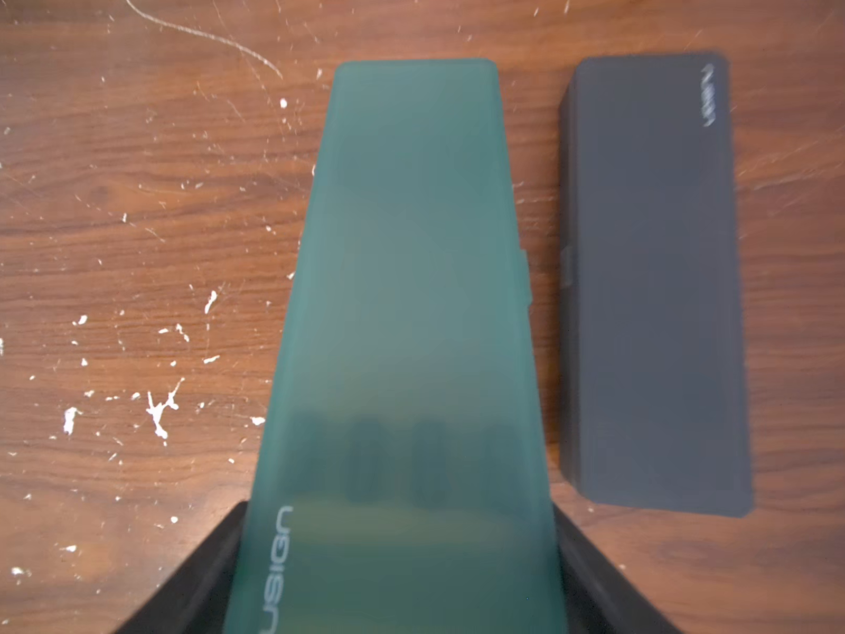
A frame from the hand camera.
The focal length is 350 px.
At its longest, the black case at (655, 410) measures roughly 20.3 centimeters.
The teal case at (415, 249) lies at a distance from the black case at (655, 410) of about 13.2 centimeters.
